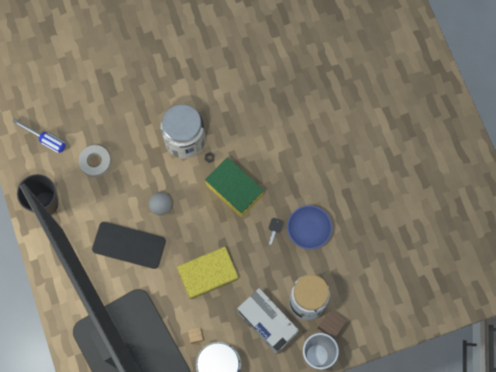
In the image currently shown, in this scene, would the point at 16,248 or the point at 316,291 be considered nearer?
the point at 316,291

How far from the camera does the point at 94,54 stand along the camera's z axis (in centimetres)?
200.7

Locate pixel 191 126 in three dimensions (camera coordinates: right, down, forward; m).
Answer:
(-0.113, -0.119, 1.846)

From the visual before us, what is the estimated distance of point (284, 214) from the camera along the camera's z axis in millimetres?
1910

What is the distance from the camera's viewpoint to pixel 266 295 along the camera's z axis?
179.1cm

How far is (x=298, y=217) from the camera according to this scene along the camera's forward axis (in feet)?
6.230

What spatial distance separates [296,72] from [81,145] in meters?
0.488

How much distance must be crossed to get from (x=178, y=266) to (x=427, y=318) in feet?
1.684

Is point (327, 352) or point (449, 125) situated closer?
point (327, 352)

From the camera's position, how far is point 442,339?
2.492m

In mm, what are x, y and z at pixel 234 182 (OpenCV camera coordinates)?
(-28, -7, 1887)

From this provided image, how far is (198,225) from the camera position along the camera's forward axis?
6.243 ft

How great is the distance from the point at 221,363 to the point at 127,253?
320 millimetres

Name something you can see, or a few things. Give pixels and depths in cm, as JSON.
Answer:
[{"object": "sponge", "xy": [234, 187], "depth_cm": 188.4}, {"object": "cup", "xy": [41, 192], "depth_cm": 191.3}]

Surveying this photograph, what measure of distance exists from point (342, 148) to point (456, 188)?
0.251m

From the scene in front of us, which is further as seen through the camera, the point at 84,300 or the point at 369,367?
the point at 369,367

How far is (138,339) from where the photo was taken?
1.829 metres

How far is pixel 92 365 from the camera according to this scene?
71.44 inches
